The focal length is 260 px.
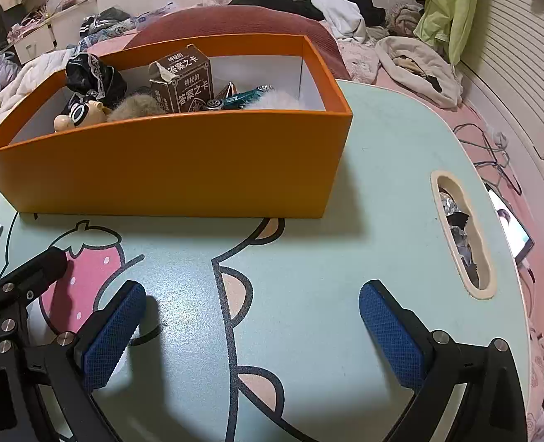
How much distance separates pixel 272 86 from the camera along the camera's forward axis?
0.178 meters

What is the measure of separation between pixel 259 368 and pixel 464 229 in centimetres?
16.5

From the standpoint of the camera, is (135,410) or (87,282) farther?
(87,282)

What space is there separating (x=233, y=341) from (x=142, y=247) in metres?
0.071

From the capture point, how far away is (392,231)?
0.456ft

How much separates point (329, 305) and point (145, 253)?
9.8cm

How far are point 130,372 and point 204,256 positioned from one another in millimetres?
71

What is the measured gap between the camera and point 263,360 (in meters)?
0.098

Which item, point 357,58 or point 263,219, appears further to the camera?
point 357,58

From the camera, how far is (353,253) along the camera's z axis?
0.131 metres

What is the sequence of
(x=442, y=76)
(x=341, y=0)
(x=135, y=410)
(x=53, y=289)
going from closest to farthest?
(x=135, y=410) < (x=53, y=289) < (x=442, y=76) < (x=341, y=0)

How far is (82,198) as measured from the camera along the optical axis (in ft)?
0.394

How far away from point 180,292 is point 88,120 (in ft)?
0.397

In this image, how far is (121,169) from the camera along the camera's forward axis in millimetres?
103

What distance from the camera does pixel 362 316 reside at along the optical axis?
109 millimetres

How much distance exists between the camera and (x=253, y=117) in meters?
0.086

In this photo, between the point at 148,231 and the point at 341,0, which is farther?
the point at 341,0

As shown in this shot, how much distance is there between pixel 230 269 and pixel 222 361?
0.045m

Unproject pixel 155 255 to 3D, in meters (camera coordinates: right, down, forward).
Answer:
(-0.061, 0.019, 0.124)

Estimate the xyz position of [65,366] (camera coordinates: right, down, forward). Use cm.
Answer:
(-5.7, 4.3, 4.5)

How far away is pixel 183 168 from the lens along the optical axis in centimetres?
10.6

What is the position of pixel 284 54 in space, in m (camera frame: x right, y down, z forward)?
(0.012, -0.123, 0.160)

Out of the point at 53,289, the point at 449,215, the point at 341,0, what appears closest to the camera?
the point at 53,289
